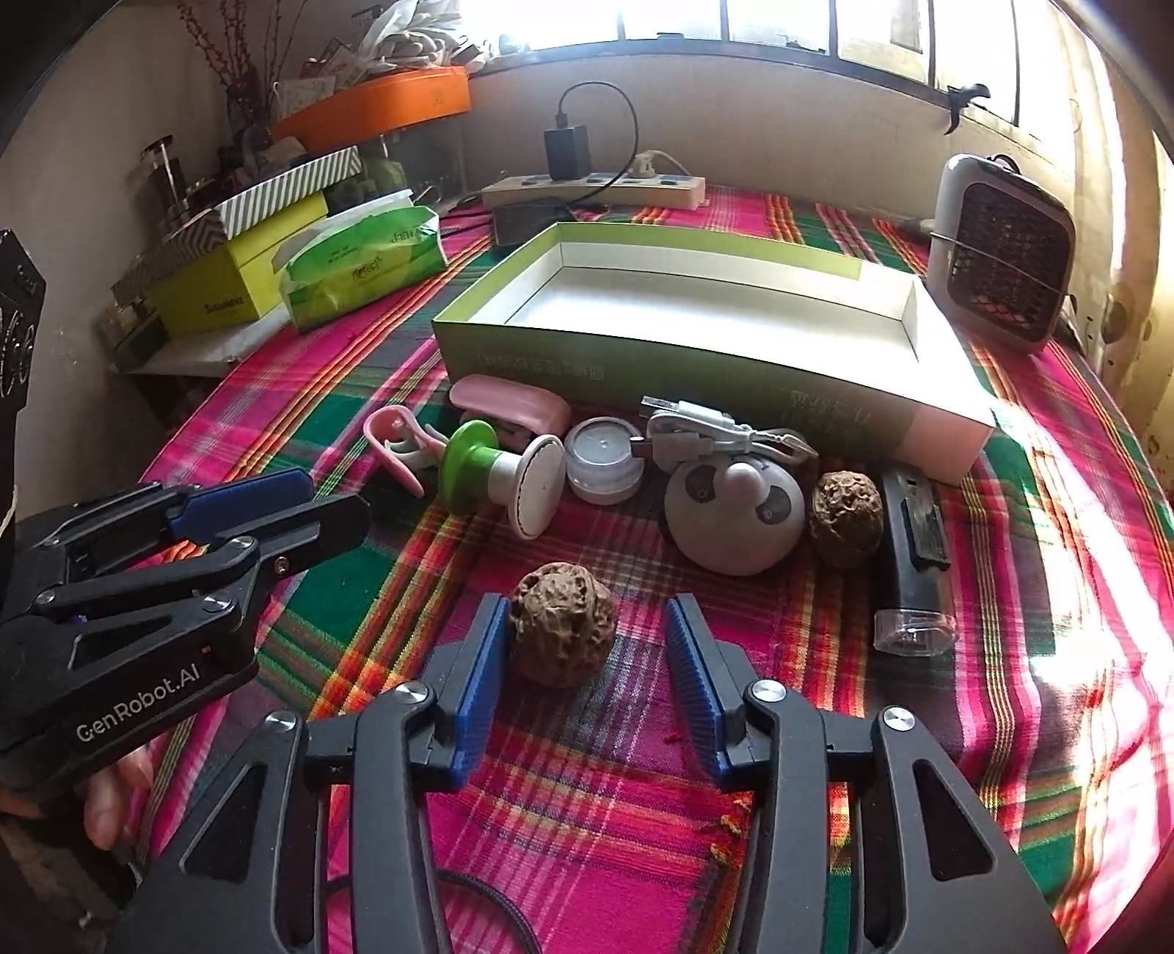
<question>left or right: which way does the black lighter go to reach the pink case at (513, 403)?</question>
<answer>left</answer>
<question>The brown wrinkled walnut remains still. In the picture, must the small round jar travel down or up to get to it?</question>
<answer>down</answer>
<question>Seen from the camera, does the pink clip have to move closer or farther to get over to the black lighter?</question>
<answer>closer</answer>
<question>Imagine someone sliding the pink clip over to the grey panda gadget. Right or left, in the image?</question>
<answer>right</answer>
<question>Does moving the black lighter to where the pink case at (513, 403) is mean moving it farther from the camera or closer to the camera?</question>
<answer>farther</answer>
